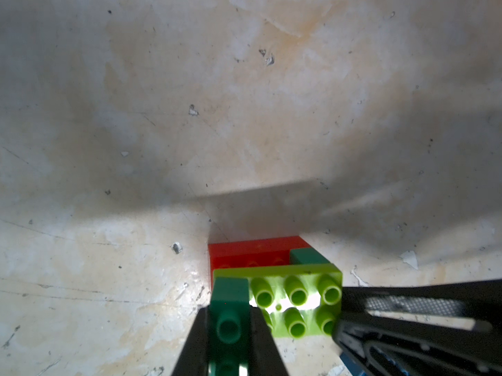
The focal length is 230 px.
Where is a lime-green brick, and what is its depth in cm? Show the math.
Location: (295, 291)
Endpoints: (277, 266), (281, 336)
Size in the image = √((281 - 277)² + (336 - 266)²) = 70 px
Real size ≈ 3.3 cm
Distance = focal length · real size / size in the image = 230 · 3.3 / 70 = 10.8 cm
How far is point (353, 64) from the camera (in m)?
0.152
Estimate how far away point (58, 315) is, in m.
0.143
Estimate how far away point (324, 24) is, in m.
0.145
